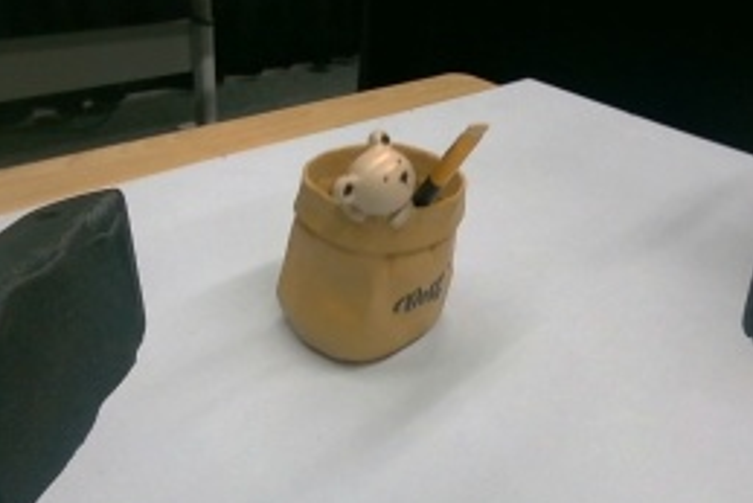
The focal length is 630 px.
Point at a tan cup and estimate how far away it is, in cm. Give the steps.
Pixel: (364, 274)
Edge pixels: (289, 241), (452, 274)
Size in pixels = √((452 - 289)² + (274 - 241)²) = 166 px
Physical size ≈ 7.6 cm
Depth = focal length × physical size / size in pixels = 630 × 7.6 / 166 = 28.8 cm
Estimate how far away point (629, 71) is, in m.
1.067
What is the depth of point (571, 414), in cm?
28.0
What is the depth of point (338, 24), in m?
2.695
